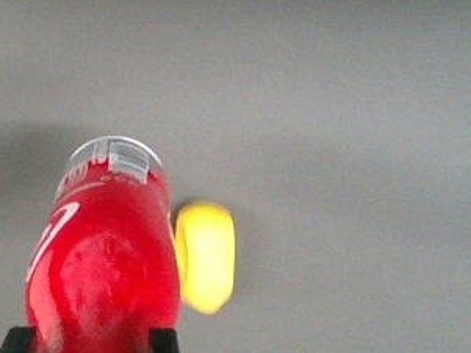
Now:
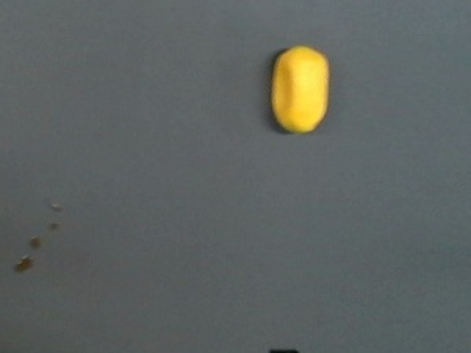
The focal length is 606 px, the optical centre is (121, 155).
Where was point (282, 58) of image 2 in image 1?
[182, 217]
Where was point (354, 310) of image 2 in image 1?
out of view
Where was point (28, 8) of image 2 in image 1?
out of view
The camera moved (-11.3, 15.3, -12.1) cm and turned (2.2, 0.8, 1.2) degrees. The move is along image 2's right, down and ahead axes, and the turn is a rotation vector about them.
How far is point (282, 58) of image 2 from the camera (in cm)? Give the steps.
In image 1: (182, 217)
Lens distortion: small
With the camera's turn undone = (182, 217) rotated by (-2.2, -0.8, -1.2) degrees = (175, 239)
Shift in y = 239 - 58 = 181 px
Pixels from centre = 239 - 155 = 84 px
Depth = (focal length * move down - pixels from centre * move ahead) / shift = (606 * 15.3 - 84 * (-12.1)) / 181 = (9271.8 - (-1016.4)) / 181 = 10288.2 / 181 = 56.8 cm
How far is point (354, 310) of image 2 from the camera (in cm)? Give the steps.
In image 1: out of view, so can't triangulate
Depth: about 65.7 cm
